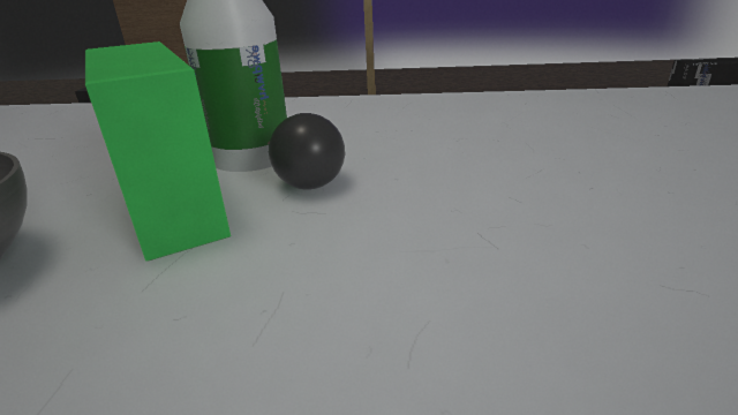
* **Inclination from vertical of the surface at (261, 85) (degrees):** 0
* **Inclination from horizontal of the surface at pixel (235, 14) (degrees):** 60
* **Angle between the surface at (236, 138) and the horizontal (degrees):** 90
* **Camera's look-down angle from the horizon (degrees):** 28
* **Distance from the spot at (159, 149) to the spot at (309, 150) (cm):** 7.3
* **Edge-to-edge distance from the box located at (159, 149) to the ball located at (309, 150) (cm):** 3.4
